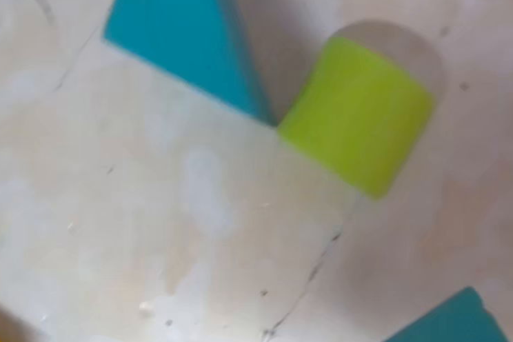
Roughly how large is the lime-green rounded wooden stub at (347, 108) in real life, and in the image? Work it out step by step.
Actual size: about 3.2 cm
Edges: (306, 84), (412, 147)
Size in pixels = sqrt((412 - 306)^2 + (147 - 84)^2) = 123 px
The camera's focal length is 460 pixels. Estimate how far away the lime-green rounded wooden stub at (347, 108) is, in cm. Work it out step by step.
Depth = focal length * actual size / size in pixels = 460 * 3.2 / 123 = 12.0 cm
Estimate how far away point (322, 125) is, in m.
0.118
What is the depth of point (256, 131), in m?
0.135
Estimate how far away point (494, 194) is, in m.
0.135
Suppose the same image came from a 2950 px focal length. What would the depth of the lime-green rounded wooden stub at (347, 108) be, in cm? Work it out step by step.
Depth = focal length * actual size / size in pixels = 2950 * 3.2 / 123 = 76.7 cm
